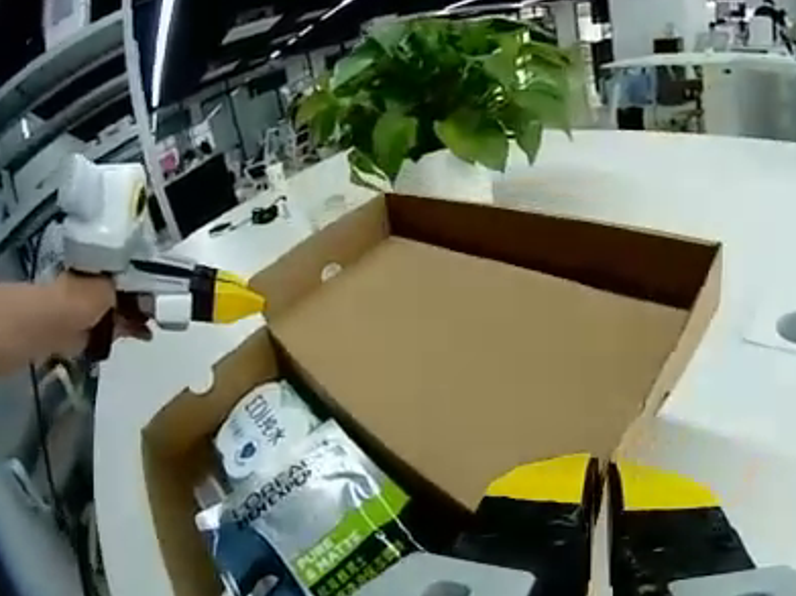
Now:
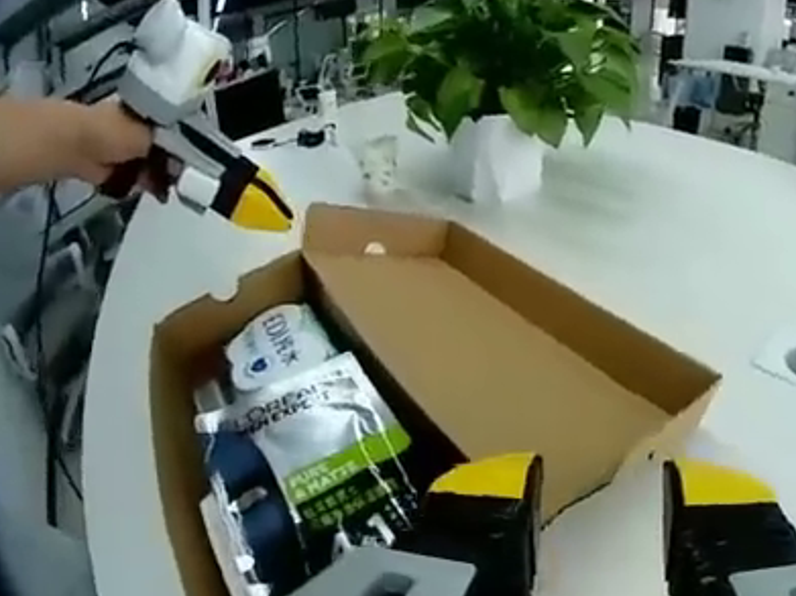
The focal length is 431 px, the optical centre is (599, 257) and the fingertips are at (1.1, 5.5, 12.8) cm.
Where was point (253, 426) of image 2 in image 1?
[252, 513]
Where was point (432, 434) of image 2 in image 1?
[425, 487]
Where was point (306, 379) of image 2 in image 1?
[294, 455]
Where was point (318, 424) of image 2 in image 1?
[315, 498]
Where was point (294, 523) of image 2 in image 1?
out of view
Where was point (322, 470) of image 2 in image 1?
[328, 546]
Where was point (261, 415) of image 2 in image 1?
[258, 501]
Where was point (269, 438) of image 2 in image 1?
[270, 523]
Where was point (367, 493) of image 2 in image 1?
[376, 560]
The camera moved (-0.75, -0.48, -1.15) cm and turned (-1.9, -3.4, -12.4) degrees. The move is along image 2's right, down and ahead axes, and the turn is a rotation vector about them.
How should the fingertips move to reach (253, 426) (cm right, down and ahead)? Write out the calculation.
Match in image 1: (252, 513)
Lens distortion: too large to triangulate
Estimated depth: about 16.4 cm
Right of the camera: about -18.8 cm
Down from the camera: about 9.2 cm
From the fingertips = (right, down, depth) - fingertips = (-18.8, 9.2, 16.4) - (1.1, 5.5, 12.8) = (-19.9, 3.7, 3.6) cm
Would closing now pinch that exact spot? no
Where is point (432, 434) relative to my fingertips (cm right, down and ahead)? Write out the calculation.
Match in image 1: (425, 487)
Lens distortion: too large to triangulate
Estimated depth: about 17.6 cm
Right of the camera: about -7.7 cm
Down from the camera: about 8.2 cm
From the fingertips = (right, down, depth) - fingertips = (-7.7, 8.2, 17.6) - (1.1, 5.5, 12.8) = (-8.8, 2.7, 4.8) cm
Would closing now pinch that exact spot? no
